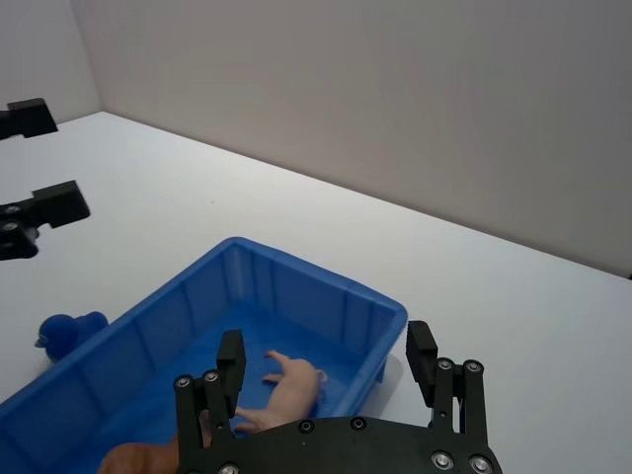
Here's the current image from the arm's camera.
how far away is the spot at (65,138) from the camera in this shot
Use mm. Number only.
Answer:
693
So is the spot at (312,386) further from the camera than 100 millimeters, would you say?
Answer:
Yes
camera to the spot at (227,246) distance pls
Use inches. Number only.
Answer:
13.7
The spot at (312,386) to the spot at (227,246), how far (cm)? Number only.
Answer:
14.2
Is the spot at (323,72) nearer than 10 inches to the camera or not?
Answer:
No
